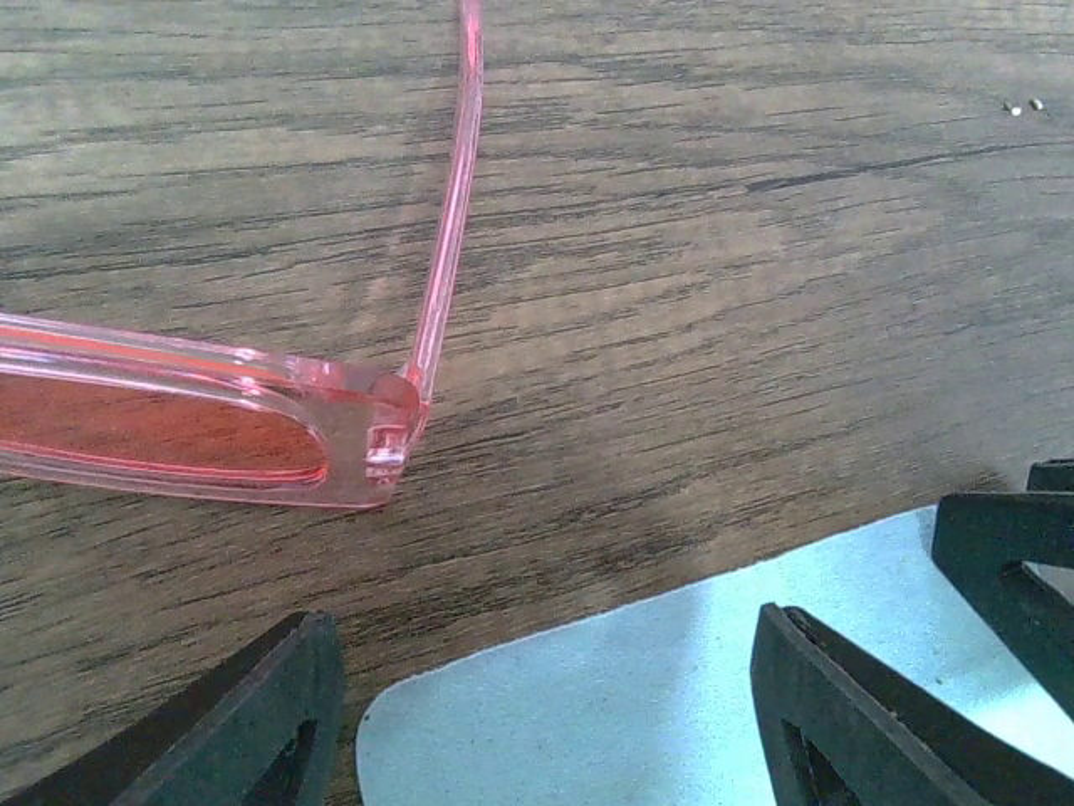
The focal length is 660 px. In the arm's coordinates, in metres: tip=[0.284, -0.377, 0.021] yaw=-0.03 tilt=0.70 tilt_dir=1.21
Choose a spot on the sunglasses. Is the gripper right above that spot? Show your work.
Sunglasses: at (160, 429)
Where the gripper would land: (527, 638)
Gap right in the picture ≈ -0.058 m
Gap up in the picture ≈ 0.032 m
Picture right, in the arm's axes = (cos(yaw), sin(yaw)) = (cos(-0.03), sin(-0.03)) = (1.000, -0.030)
Picture up, in the arm's axes = (-sin(yaw), cos(yaw)) = (0.030, 1.000)
Move = gap right · picture right + gap up · picture up = -0.058 · (1.000, -0.030) + 0.032 · (0.030, 1.000) = (-0.057, 0.034) m
Goal = tip + move = (0.284, -0.377) + (-0.057, 0.034) = (0.227, -0.343) m
Distance to move = √((-0.057)² + 0.034²) = 0.066 m
Lined up (within 0.02 m)? 0.066 ≥ 0.02, so no
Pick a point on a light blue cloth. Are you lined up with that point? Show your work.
Light blue cloth: at (672, 689)
Where the gripper would land: (527, 638)
Gap right in the picture ≈ 0.025 m
Gap up in the picture ≈ -0.009 m
Picture right, in the arm's axes = (cos(yaw), sin(yaw)) = (cos(-0.03), sin(-0.03)) = (1.000, -0.030)
Picture up, in the arm's axes = (-sin(yaw), cos(yaw)) = (0.030, 1.000)
Move = gap right · picture right + gap up · picture up = 0.025 · (1.000, -0.030) + (-0.009) · (0.030, 1.000) = (0.025, -0.010) m
Goal = tip + move = (0.284, -0.377) + (0.025, -0.010) = (0.309, -0.387) m
Distance to move = √(0.025² + (-0.010)²) = 0.027 m
Lined up (within 0.02 m)? 0.027 ≥ 0.02, so no
